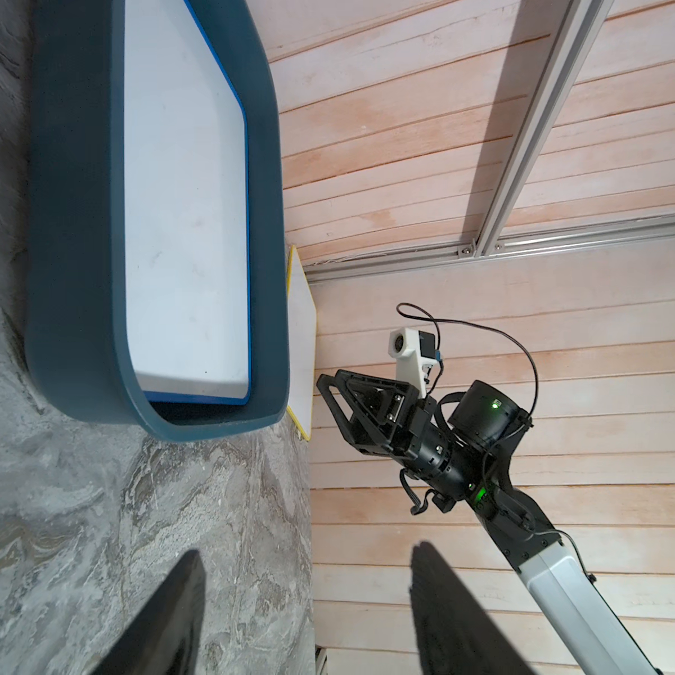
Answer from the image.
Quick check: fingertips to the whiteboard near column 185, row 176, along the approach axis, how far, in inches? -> 10.5
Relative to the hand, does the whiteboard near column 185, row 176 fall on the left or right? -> left
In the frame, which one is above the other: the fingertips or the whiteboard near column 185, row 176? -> the whiteboard near column 185, row 176
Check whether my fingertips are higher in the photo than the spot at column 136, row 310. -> no
